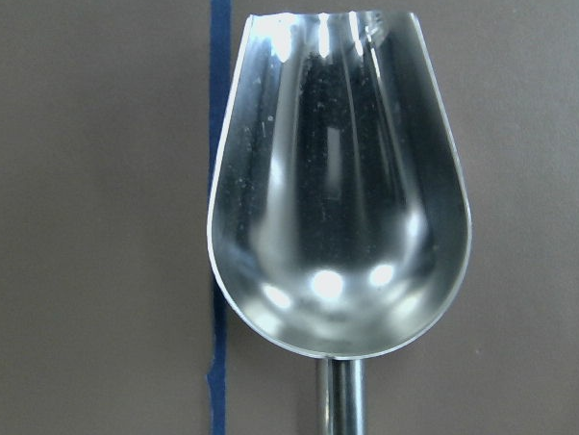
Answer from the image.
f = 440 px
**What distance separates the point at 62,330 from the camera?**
21.1 centimetres

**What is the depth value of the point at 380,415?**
20.9 centimetres

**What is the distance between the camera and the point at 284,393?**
21.0 centimetres

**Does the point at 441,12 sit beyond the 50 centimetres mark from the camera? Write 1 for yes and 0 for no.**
0

